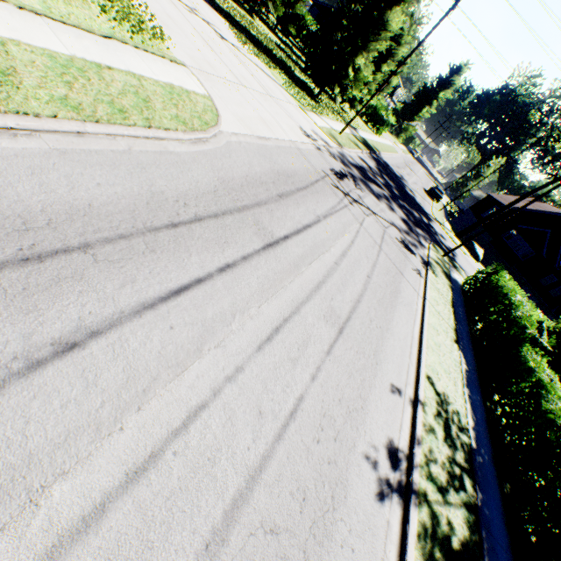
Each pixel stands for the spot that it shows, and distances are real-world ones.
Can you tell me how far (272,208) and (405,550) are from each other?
7.55m

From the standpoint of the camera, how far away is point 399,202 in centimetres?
2175

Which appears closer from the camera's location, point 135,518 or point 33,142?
point 135,518

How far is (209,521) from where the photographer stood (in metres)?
3.06

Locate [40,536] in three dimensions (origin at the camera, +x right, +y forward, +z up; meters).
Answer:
(-1.96, 2.29, -2.09)

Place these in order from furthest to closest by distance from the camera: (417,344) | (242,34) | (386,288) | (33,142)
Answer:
1. (242,34)
2. (386,288)
3. (417,344)
4. (33,142)

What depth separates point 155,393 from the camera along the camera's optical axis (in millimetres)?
3418

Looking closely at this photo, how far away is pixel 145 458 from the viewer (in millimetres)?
3012

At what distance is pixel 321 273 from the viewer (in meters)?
7.71

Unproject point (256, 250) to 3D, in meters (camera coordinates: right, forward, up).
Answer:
(-0.55, 6.37, 0.69)

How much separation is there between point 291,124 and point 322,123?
631 centimetres

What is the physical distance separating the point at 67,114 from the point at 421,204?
3153cm

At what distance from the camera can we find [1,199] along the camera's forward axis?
3.51m

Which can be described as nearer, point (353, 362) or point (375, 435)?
point (375, 435)

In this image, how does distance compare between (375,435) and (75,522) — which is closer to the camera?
(75,522)

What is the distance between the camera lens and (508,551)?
607 cm

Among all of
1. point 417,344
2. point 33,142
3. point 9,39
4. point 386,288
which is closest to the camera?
point 33,142

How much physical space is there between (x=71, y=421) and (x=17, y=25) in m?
7.22

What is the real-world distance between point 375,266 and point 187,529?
9.56 metres

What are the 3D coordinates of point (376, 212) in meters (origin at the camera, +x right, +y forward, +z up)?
(5.29, 15.45, 3.74)

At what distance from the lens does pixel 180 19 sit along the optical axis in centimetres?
1198

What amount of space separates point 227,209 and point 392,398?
590 centimetres

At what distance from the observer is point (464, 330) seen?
13445 millimetres
